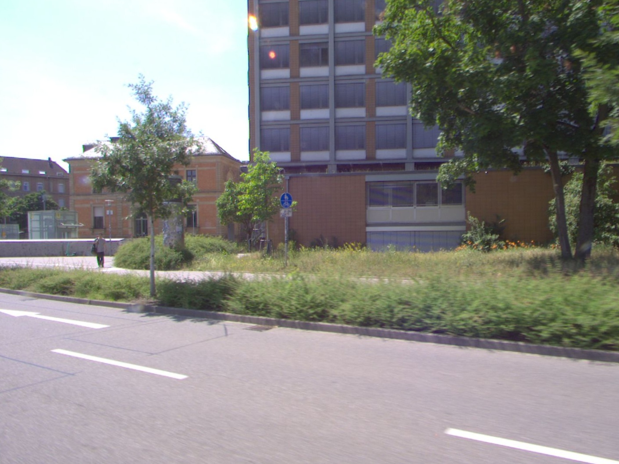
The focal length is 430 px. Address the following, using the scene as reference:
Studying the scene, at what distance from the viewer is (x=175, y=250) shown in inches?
813

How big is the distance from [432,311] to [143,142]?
835 cm

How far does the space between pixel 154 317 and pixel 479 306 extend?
6.71 metres

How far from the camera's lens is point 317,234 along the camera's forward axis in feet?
86.7

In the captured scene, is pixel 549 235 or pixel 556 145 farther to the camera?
pixel 549 235

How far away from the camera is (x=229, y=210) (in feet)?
117

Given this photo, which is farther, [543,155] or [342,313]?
[543,155]

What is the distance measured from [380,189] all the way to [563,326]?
20.4 metres

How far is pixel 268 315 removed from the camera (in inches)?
342

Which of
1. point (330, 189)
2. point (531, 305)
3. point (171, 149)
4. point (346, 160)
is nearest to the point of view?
point (531, 305)

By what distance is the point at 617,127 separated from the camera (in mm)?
6579

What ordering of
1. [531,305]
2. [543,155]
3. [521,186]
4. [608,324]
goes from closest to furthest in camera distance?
[608,324] → [531,305] → [543,155] → [521,186]

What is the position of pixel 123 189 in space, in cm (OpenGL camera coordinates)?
(-481, 105, -1178)

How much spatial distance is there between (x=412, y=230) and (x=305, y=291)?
17878 millimetres

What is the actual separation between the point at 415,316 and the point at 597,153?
30.8 feet

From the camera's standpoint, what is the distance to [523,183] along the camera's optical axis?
76.2 feet

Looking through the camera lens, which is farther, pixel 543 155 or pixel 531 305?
pixel 543 155

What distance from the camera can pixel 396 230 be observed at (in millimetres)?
25496

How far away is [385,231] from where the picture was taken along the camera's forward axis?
25.4 metres

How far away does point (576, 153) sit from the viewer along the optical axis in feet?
38.9

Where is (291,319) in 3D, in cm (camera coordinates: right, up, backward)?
(-32, -158, -810)

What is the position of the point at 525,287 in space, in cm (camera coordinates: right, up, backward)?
(347, -85, -658)

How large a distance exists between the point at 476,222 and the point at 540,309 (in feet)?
59.3
